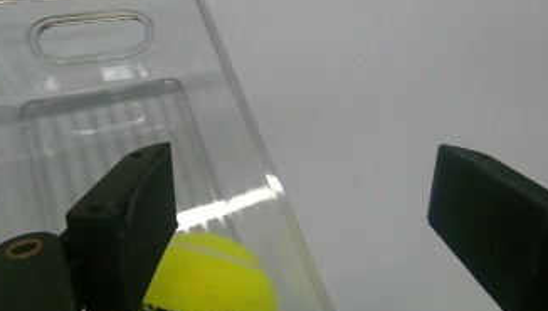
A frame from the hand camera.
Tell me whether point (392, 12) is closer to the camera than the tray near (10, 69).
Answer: no
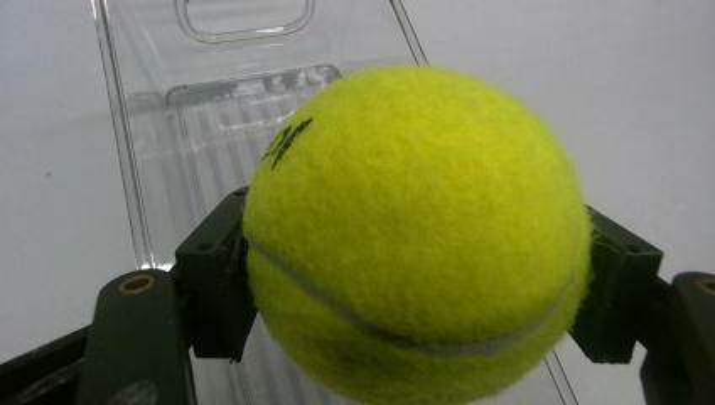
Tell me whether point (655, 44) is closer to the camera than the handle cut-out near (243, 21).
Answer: no
